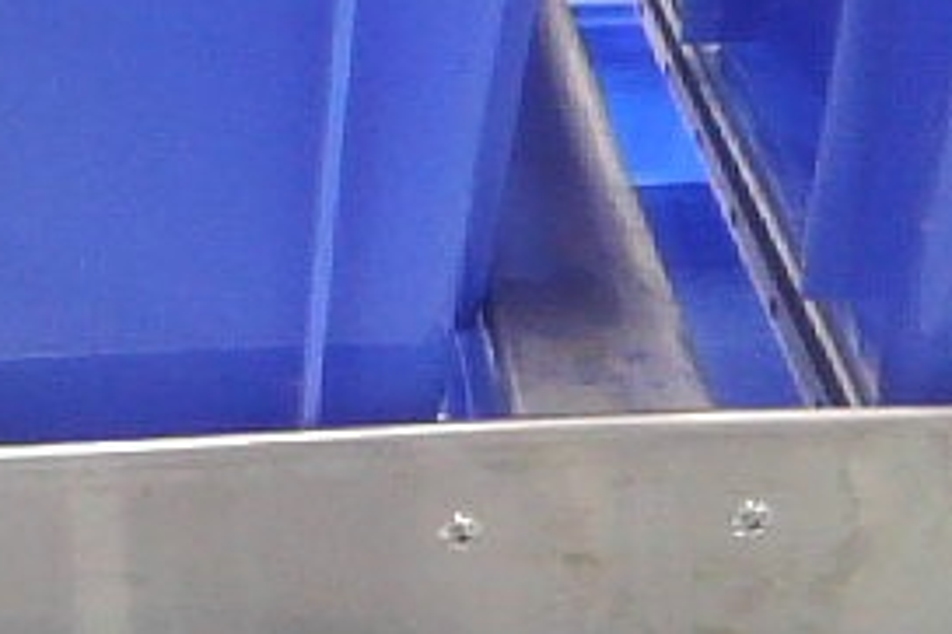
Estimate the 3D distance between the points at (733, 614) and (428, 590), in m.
0.065
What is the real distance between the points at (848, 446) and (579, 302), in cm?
5.9
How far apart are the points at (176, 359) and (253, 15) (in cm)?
7.7
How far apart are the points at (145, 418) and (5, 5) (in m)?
0.097
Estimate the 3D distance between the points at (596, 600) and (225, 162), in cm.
12.6
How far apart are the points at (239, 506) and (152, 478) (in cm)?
1.9
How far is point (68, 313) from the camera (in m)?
0.322
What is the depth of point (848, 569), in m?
0.351
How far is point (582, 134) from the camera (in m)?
0.407
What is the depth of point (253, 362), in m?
0.332
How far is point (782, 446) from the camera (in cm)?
33.1
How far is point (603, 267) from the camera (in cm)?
36.6
